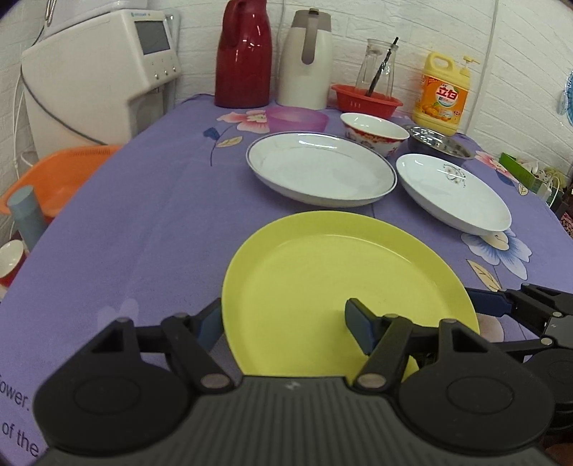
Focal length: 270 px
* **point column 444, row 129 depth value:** 62.8 centimeters
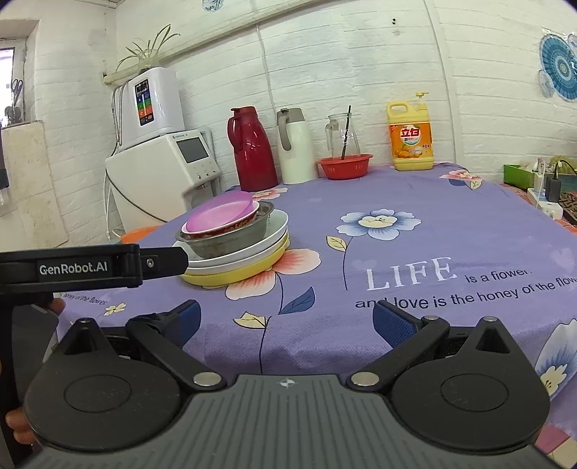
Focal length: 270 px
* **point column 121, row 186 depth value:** 95.5 centimeters
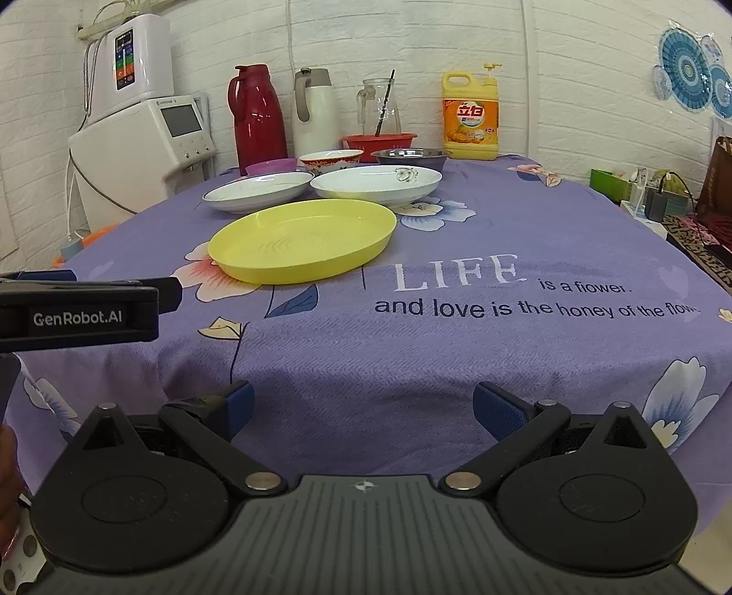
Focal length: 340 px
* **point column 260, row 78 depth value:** 69.7 centimeters
